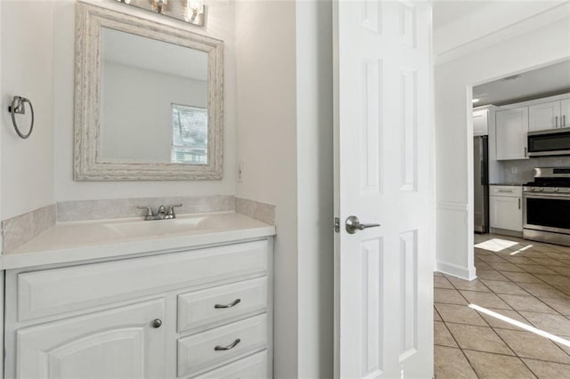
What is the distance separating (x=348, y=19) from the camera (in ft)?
3.67

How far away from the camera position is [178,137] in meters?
1.66

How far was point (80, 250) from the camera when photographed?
900mm

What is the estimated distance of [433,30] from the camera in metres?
2.93

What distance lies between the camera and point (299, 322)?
3.77ft

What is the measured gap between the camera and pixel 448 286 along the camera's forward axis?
2861 millimetres

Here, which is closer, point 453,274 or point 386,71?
point 386,71

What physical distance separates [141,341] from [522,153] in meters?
6.38

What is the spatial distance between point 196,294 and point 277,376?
59 cm

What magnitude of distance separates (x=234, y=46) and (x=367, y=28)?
97cm

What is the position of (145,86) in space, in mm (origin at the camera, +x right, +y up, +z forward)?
(-812, 600, 1568)

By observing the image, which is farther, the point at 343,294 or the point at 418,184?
the point at 418,184

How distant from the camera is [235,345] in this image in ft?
3.95

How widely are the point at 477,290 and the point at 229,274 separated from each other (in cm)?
276

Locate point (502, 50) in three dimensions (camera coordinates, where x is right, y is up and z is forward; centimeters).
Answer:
(224, 143, 276)

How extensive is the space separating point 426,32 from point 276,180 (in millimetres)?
1154

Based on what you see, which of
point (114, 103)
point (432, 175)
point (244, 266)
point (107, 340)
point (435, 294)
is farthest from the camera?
point (432, 175)

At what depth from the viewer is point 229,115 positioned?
1.80 m

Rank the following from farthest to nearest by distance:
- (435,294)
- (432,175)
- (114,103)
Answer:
(432,175) → (435,294) → (114,103)

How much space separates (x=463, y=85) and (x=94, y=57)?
11.4 feet

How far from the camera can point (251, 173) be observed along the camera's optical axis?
1.56 meters

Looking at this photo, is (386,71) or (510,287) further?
(510,287)

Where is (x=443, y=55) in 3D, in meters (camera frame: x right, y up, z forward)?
(1.83, 1.55, 3.12)
